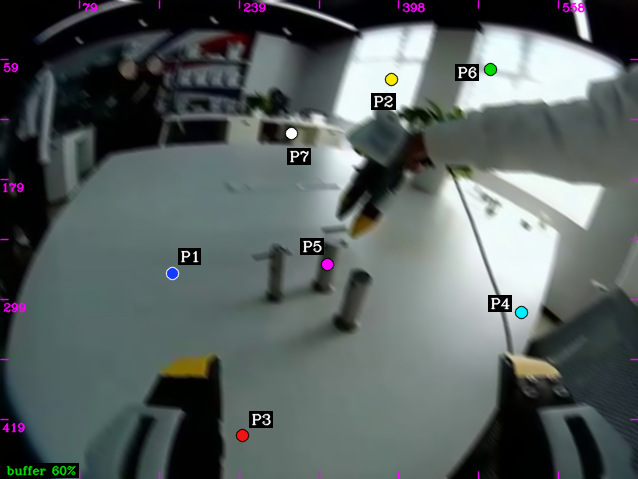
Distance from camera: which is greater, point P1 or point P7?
point P7
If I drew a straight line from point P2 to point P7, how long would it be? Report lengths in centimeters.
around 176.5 centimetres
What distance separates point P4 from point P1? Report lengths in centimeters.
around 53.5 centimetres
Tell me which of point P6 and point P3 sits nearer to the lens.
point P3
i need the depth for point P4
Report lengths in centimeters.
around 30.4 centimetres
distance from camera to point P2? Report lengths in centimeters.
around 298.9 centimetres
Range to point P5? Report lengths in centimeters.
around 27.2 centimetres
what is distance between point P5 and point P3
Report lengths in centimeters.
around 19.4 centimetres
